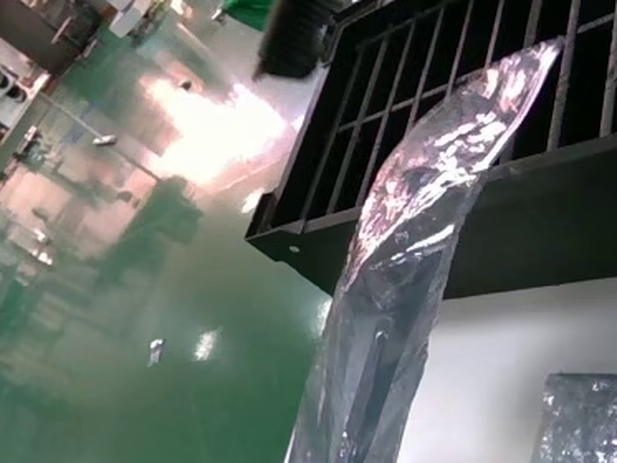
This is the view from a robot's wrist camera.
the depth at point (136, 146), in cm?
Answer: It's roughly 478.7cm from the lens.
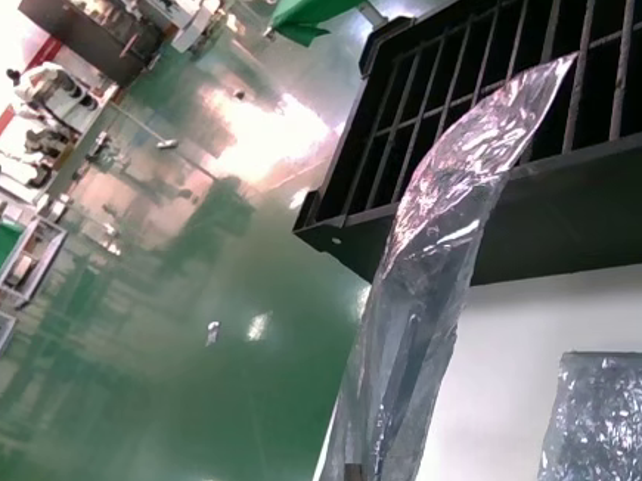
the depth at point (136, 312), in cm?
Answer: It's roughly 388.1cm from the lens.
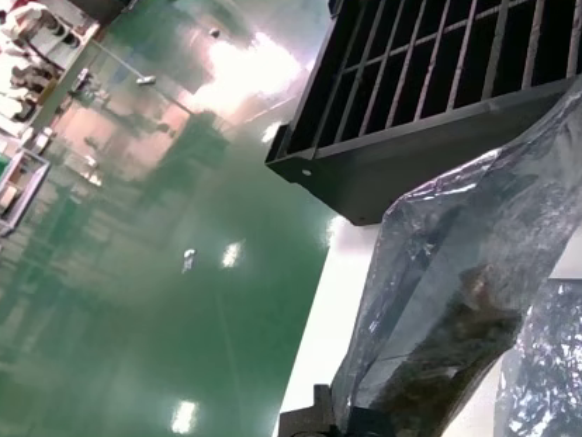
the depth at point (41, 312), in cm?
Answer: It's roughly 427.2cm from the lens.
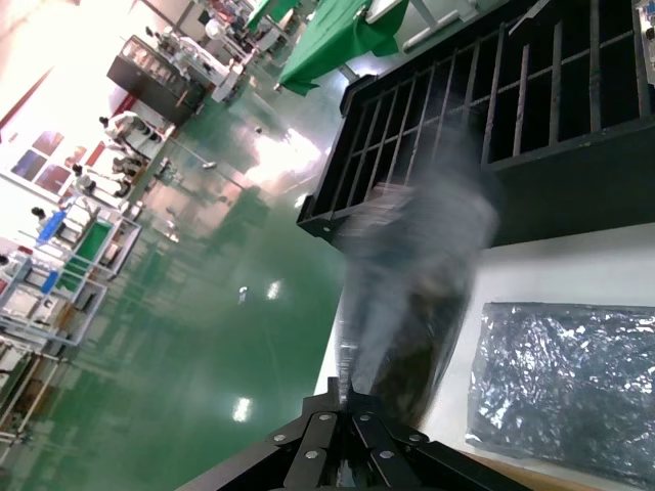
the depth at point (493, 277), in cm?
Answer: It's roughly 53.2cm from the lens.
